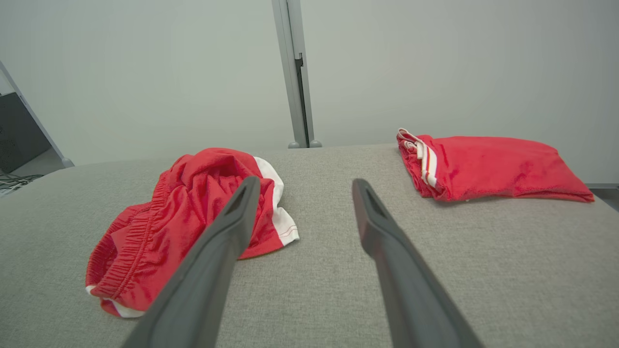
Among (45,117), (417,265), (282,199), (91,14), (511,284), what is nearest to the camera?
(417,265)

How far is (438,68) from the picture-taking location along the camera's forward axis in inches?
23.87

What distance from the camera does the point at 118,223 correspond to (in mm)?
240

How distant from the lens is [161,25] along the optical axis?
0.63m

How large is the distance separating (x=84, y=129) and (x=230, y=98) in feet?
2.01

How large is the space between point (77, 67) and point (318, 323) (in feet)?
3.36

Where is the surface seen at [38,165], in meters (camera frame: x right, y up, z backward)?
(-1.985, 0.030, -1.667)

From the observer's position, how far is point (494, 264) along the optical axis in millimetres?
214

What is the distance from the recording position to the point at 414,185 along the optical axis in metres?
0.32

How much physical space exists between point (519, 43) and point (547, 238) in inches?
21.95

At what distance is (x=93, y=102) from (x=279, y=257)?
94.9cm

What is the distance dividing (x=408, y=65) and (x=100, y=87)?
0.95 m

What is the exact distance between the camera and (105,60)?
706 mm

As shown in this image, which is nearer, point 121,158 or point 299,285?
point 299,285

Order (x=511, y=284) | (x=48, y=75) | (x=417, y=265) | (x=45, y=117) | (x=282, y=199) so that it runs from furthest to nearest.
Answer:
1. (x=45, y=117)
2. (x=48, y=75)
3. (x=282, y=199)
4. (x=511, y=284)
5. (x=417, y=265)

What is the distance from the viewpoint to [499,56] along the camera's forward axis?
571 millimetres

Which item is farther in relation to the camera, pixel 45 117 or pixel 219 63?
pixel 45 117

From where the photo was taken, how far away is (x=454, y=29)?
0.56 m

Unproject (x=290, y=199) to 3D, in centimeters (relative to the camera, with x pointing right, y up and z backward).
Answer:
(-2.2, -4.0, -31.8)

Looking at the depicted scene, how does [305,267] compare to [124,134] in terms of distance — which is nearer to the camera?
[305,267]

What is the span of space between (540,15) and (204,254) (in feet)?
2.66

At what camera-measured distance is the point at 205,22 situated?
2.023 ft

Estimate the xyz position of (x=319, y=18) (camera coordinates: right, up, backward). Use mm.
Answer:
(31, 375, -583)
